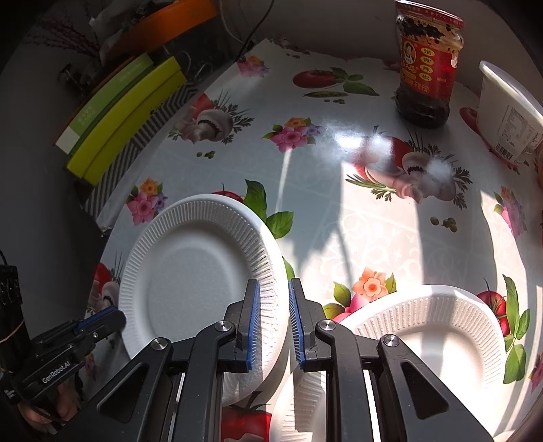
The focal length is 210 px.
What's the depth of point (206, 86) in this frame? 35cm
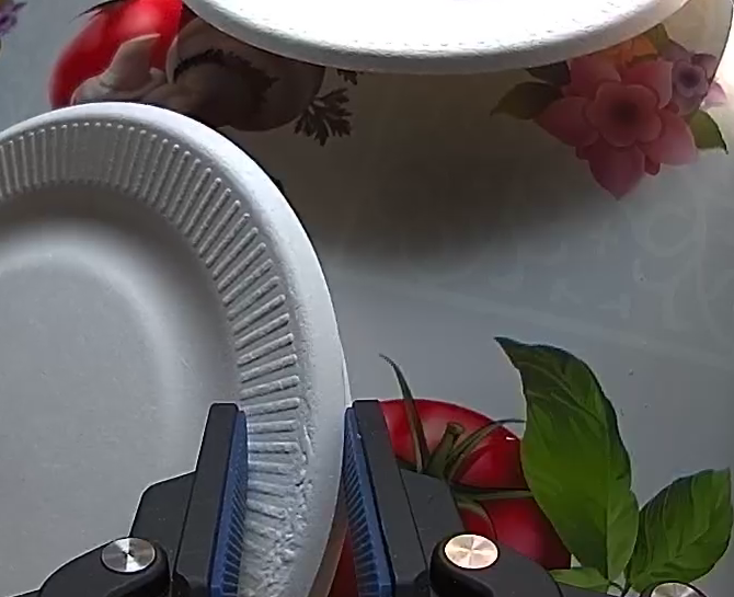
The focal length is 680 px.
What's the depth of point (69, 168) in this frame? 16cm
